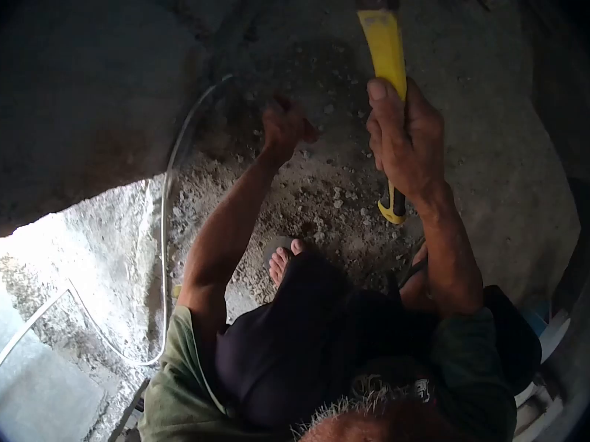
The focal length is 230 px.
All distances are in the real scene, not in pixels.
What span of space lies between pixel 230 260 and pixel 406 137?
261 millimetres

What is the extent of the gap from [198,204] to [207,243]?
29.5 cm

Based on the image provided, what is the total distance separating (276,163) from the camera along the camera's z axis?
35.9 cm

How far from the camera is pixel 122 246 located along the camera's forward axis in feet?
1.928

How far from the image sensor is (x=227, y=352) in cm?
16.3

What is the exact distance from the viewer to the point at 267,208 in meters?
0.544

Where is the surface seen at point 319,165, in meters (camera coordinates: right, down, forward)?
(0.056, -0.129, 0.515)

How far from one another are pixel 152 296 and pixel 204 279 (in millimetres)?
511

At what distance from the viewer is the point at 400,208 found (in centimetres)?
28.2

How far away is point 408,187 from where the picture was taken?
0.185 meters

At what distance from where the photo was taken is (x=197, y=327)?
0.631 feet

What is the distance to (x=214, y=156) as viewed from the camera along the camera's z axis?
501 millimetres

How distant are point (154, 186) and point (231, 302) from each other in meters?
0.391

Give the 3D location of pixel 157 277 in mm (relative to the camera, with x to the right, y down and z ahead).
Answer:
(-423, 172, 593)

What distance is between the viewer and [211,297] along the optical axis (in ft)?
0.834

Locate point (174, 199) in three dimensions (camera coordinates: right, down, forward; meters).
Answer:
(-0.307, -0.058, 0.526)

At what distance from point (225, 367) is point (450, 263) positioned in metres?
0.255
